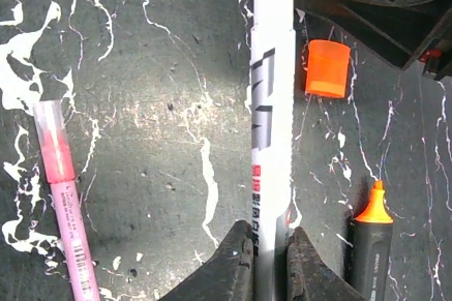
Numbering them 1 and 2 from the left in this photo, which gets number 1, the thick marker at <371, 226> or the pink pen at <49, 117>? The pink pen.
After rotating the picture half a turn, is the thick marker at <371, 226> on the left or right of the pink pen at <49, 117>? Left.
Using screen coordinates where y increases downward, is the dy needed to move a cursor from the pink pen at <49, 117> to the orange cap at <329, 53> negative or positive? Negative.
